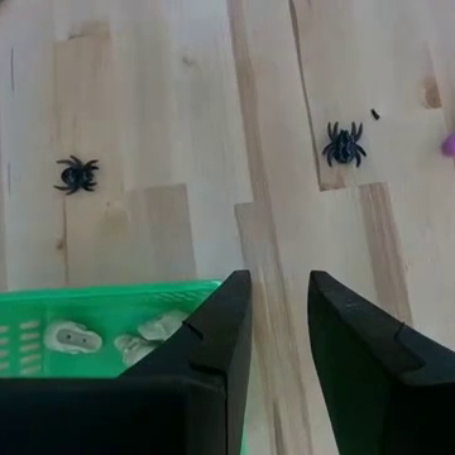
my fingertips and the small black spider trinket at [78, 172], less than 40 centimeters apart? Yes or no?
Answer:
yes
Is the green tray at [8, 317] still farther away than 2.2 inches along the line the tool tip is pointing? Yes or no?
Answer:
yes
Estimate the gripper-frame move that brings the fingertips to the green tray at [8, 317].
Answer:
left 6.0 inches, down 3.2 inches, forward 4.4 inches
